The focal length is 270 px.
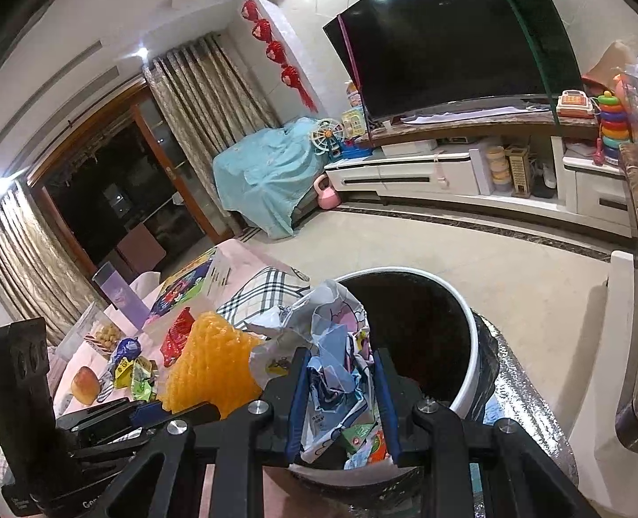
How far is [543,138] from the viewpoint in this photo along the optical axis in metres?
0.747

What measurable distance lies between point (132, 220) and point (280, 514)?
4001mm

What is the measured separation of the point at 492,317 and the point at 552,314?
0.639ft

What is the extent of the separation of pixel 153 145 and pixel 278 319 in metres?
2.973

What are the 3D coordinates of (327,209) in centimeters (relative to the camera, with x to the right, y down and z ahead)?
(6.1, -37.7, 206.1)

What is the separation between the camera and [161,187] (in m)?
3.204

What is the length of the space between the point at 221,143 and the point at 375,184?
174.8 cm

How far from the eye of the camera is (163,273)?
10.952 feet

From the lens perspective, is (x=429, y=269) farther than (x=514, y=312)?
Yes

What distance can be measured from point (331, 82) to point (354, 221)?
110.2 centimetres

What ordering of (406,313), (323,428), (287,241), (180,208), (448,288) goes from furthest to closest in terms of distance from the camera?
(180,208) > (287,241) > (406,313) > (448,288) > (323,428)

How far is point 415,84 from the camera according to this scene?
1080 millimetres

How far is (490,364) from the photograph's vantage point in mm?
156

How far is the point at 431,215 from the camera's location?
51.39 inches

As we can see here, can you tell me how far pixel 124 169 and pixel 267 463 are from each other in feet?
12.615

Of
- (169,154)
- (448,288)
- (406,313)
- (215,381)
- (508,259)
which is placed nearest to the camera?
(215,381)

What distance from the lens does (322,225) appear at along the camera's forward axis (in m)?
1.873

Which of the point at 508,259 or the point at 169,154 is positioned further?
the point at 169,154

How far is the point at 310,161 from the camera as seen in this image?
1887 millimetres

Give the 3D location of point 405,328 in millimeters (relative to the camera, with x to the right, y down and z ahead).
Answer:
(90, 73, 270)

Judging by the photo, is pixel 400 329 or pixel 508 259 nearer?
pixel 400 329

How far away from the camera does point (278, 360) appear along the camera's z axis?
12.8cm

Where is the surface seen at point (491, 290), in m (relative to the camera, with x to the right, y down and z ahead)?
(0.562, 0.094, 0.763)
